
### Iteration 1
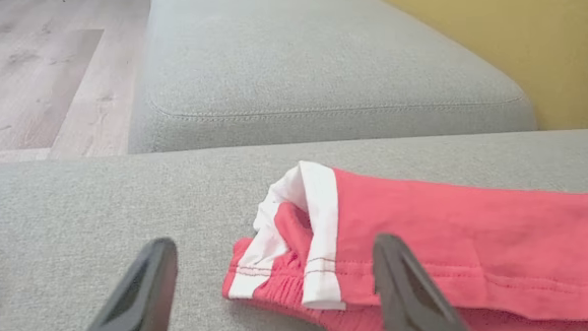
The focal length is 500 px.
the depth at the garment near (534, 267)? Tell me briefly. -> Depth: 219mm.
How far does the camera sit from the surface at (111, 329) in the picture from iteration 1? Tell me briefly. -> I'd estimate 77mm.
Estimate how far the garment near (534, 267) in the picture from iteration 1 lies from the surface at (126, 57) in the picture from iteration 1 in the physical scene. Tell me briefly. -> They're about 1937mm apart.

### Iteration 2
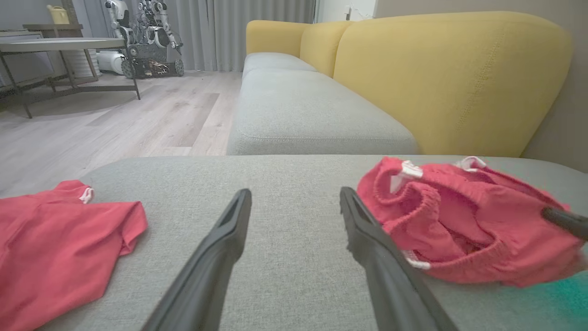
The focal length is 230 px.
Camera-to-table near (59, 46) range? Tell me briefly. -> 1343mm, roughly.
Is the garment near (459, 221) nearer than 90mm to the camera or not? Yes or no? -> No.
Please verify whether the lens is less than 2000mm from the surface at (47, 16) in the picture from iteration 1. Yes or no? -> No.
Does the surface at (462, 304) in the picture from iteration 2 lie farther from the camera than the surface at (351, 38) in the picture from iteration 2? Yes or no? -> No.
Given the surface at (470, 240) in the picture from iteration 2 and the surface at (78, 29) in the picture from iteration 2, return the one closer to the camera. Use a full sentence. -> The surface at (470, 240) in the picture from iteration 2 is in front.
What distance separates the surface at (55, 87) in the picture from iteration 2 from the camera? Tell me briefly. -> Depth: 1971mm.
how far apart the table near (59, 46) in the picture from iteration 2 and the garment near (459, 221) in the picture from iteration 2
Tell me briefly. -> Estimated: 2201mm.
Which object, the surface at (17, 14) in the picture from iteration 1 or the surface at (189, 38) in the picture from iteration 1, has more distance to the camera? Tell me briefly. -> Farther: the surface at (17, 14) in the picture from iteration 1
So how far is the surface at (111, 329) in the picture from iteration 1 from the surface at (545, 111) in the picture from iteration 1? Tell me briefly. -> It comes to 795mm.
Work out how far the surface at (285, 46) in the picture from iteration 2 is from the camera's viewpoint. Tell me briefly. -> Close to 2528mm.
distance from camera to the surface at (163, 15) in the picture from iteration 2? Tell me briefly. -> I'd estimate 2575mm.
